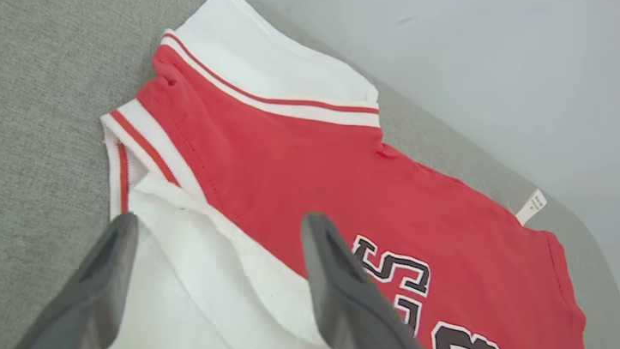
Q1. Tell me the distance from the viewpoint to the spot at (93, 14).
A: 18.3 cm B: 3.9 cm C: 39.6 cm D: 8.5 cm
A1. A

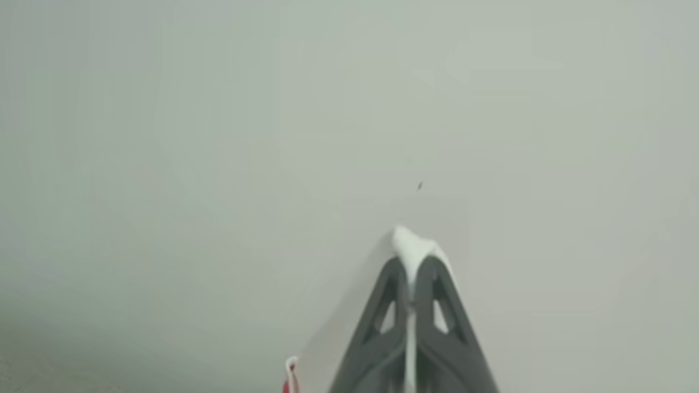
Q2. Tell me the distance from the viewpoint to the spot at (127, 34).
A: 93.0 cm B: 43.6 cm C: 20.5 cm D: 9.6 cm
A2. B

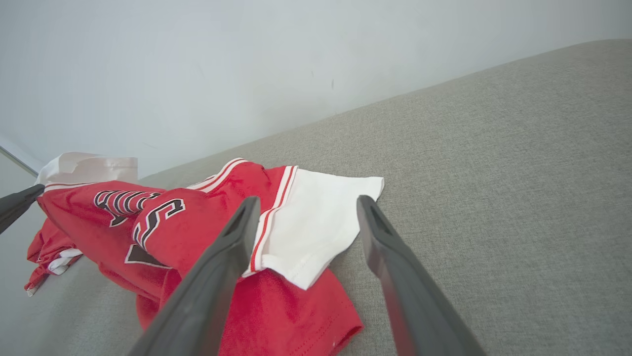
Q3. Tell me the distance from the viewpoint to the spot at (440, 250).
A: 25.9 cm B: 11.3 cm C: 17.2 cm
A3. C

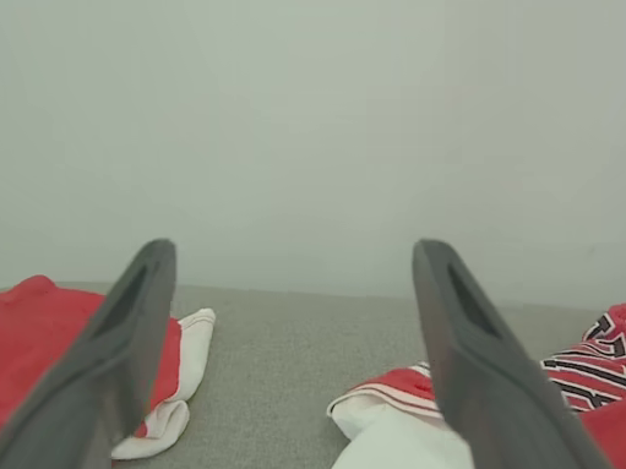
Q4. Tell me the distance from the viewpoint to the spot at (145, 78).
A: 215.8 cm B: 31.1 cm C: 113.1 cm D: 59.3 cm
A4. D

